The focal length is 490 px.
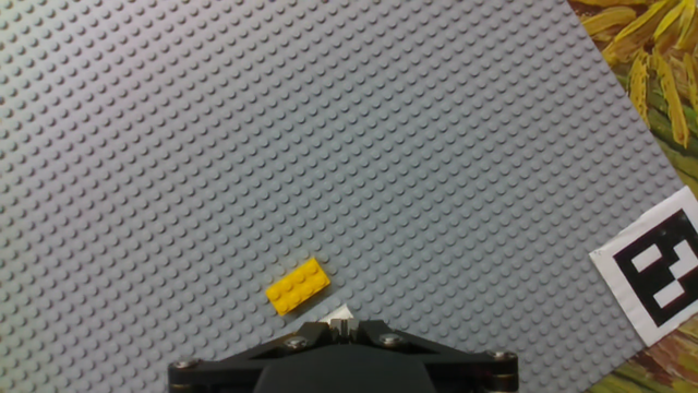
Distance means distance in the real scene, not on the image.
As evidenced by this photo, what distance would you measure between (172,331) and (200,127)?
0.112 meters

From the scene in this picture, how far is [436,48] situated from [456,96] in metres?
0.029

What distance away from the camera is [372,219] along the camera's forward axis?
0.276 meters

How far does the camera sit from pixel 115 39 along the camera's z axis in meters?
0.267

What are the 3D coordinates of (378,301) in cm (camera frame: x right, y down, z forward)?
(1.5, 6.2, 27.7)

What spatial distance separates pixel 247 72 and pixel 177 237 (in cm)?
9.8

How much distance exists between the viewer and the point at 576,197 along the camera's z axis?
28.3cm

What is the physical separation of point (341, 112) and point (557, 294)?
160 mm

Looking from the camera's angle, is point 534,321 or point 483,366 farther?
point 534,321

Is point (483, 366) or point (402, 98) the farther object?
point (402, 98)

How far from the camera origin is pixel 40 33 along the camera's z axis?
0.262m

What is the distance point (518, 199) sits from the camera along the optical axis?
11.04 inches

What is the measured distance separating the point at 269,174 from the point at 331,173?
34mm

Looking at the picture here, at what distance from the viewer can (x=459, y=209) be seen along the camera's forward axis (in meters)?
0.278

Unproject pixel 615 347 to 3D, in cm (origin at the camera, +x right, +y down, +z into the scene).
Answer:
(15.1, 8.9, 28.5)

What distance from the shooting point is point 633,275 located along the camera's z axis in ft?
0.930

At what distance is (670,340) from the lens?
287mm

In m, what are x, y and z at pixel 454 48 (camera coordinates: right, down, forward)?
(0.057, -0.080, 0.276)

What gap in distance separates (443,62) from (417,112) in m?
0.032

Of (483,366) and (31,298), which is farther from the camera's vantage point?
(31,298)

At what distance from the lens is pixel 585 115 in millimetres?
282
